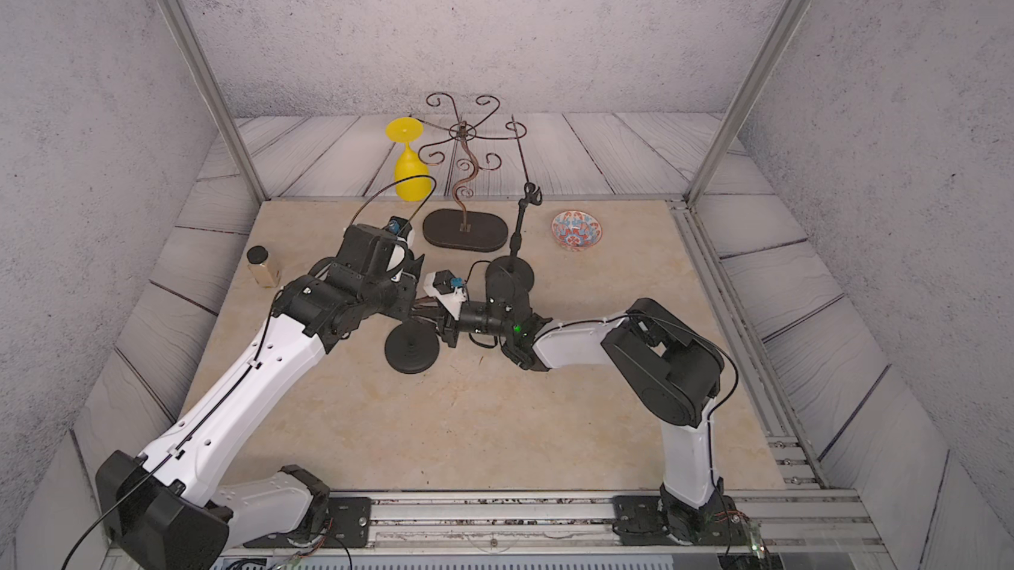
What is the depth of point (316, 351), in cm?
49.4
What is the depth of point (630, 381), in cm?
53.6
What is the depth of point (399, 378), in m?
0.91
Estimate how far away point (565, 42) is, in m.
0.95
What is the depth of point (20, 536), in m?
0.57
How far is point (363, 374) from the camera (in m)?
0.92
